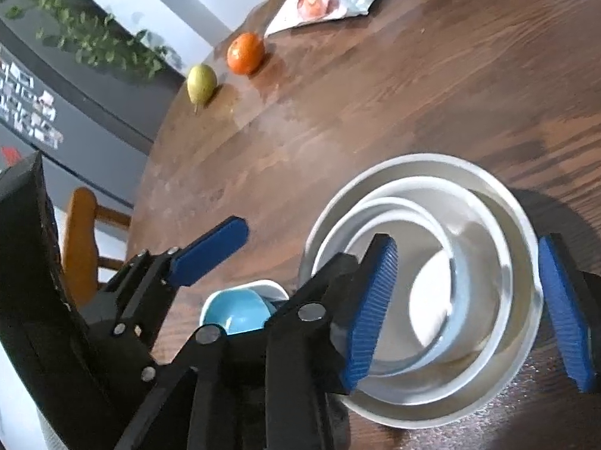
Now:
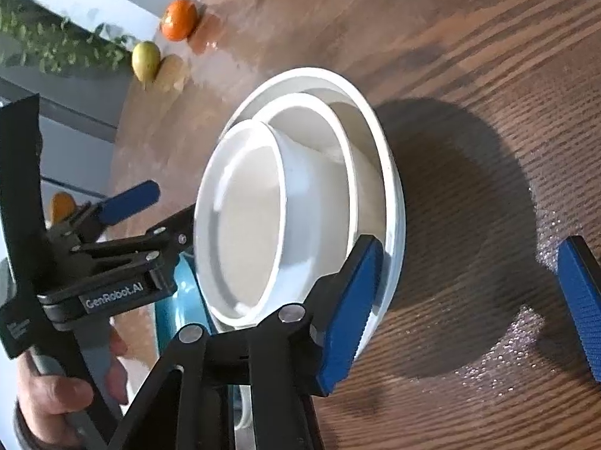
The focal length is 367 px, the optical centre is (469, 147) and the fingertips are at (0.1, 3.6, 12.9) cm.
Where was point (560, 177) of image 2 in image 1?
out of view
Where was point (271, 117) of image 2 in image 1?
[407, 191]
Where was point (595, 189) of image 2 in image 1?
out of view
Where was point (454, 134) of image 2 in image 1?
[555, 225]
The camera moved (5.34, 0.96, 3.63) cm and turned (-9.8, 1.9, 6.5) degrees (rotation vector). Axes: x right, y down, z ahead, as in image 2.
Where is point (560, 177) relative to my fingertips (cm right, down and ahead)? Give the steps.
Same point in image 1: out of view, so can't triangulate
Depth ≈ 15.2 cm
Right of the camera = (x - centre x) * depth / focal length = (560 - 469) * 15.2 / 367 = 3.8 cm
Down from the camera = (y - centre y) * depth / focal length = (177 - 147) * 15.2 / 367 = 1.2 cm
From the fingertips = (right, down, depth) - fingertips = (3.8, 1.2, 15.2) - (0.1, 3.6, 12.9) = (3.7, -2.4, 2.3) cm
Between the fingers? no
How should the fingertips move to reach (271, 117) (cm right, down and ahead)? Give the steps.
Same point in image 1: (407, 191)
Lens distortion: too large to triangulate
Depth ≈ 15.3 cm
Right of the camera ≈ -9.2 cm
Down from the camera ≈ -1.4 cm
From the fingertips = (right, down, depth) - fingertips = (-9.2, -1.4, 15.3) - (0.1, 3.6, 12.9) = (-9.3, -5.0, 2.4) cm
Between the fingers? no
